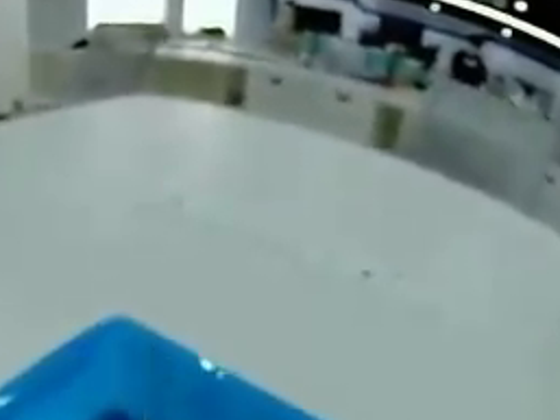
1. Between the spot at pixel (491, 138) and the spot at pixel (240, 314), what's the distance?
a) 9.0 feet
b) 4.2 feet
b
2. I want to know how far the spot at pixel (286, 46) is from the spot at pixel (295, 48).
a) 0.2 feet
b) 0.3 feet
c) 0.6 feet
d) 0.4 feet
b
3. What's the depth to the spot at pixel (500, 175)?
a) 4.4 feet
b) 8.9 feet
c) 6.3 feet
a
4. Under 1 foot from the camera, the spot at pixel (408, 194)?
a) No
b) Yes
a
5. From the camera, how far is the spot at pixel (295, 48)?
a) 15.8 feet
b) 7.7 feet
a
6. Please compute the straight-line distance between the spot at pixel (408, 194) and the spot at pixel (327, 90).
a) 6.1 feet
b) 11.7 feet
c) 22.6 feet
a
7. Say the depth of the spot at pixel (240, 314).
a) 0.5 feet
b) 1.0 feet
b
8. How much more remote from the camera is the spot at pixel (286, 46) than the spot at pixel (327, 90)?
a) 7.8 feet
b) 3.7 feet
c) 5.4 feet
a
